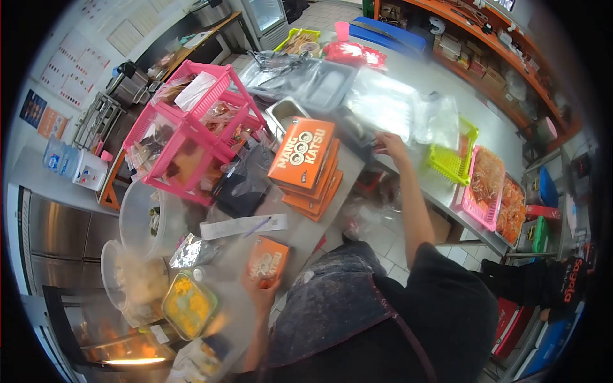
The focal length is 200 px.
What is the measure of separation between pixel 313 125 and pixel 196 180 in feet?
1.30

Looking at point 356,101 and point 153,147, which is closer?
point 153,147

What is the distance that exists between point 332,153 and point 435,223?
0.86 metres

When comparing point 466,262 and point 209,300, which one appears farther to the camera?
point 466,262

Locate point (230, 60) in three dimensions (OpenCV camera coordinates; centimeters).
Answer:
(-92.4, -173.1, 191.6)

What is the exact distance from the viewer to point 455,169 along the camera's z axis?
58.1cm

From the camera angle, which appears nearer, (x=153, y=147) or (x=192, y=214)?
(x=153, y=147)

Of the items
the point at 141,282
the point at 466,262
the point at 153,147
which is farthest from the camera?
the point at 466,262

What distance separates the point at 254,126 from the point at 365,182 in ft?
2.69

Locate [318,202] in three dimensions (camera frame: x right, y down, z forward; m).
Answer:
(0.041, 0.012, 0.533)

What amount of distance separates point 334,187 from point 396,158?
0.695ft

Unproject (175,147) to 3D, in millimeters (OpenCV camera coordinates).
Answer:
(-335, -131, 425)

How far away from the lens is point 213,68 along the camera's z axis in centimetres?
44.5

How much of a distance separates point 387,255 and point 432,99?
1.04 m

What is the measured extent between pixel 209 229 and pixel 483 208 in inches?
40.36

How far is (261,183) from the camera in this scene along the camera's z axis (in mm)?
660

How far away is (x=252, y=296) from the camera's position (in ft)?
1.64

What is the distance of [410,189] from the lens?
17.19 inches

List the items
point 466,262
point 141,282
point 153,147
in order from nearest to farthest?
point 153,147
point 141,282
point 466,262

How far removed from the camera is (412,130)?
631 millimetres

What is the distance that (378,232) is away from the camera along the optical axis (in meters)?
1.21

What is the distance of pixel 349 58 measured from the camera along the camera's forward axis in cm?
68.6

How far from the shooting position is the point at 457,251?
3.704ft
